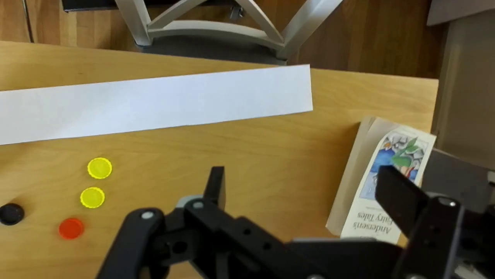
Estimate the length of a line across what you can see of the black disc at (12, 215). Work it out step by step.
Real span ≈ 3.3 cm
Edges: (12, 202), (12, 225)
Span in pixels = 225 − 202 = 23 px
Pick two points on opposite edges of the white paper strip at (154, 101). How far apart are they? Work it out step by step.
Real span ≈ 7.4 cm
Edges: (152, 78), (157, 128)
Span in pixels = √((157 − 152)² + (128 − 78)²) = 50 px
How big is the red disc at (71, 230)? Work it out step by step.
Real span ≈ 3.2 cm
Edges: (67, 218), (74, 238)
Span in pixels = √((74 − 67)² + (238 − 218)²) = 21 px
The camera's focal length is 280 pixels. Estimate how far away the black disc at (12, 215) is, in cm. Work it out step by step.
Distance = focal length × real span ÷ span in pixels = 280 × 3.3 ÷ 23 = 40.2 cm
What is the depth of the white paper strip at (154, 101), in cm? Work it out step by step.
Distance = focal length × real span ÷ span in pixels = 280 × 7.4 ÷ 50 = 41.4 cm
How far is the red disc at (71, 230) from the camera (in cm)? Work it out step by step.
Distance = focal length × real span ÷ span in pixels = 280 × 3.2 ÷ 21 = 42.7 cm
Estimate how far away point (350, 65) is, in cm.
131.4
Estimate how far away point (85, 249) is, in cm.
44.0
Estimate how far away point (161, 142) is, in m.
0.433
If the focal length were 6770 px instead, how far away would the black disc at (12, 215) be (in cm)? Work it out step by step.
Distance = focal length × real span ÷ span in pixels = 6770 × 3.3 ÷ 23 = 971.3 cm
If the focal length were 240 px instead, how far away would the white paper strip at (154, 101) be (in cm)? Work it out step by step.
Distance = focal length × real span ÷ span in pixels = 240 × 7.4 ÷ 50 = 35.5 cm
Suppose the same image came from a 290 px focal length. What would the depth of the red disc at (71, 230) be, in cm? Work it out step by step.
Distance = focal length × real span ÷ span in pixels = 290 × 3.2 ÷ 21 = 44.2 cm
